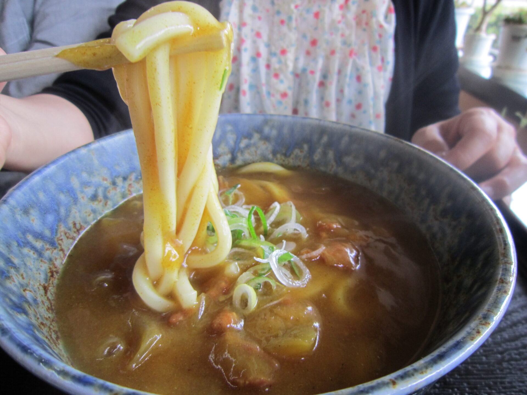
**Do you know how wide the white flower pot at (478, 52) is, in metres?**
Approximately 0.080 meters

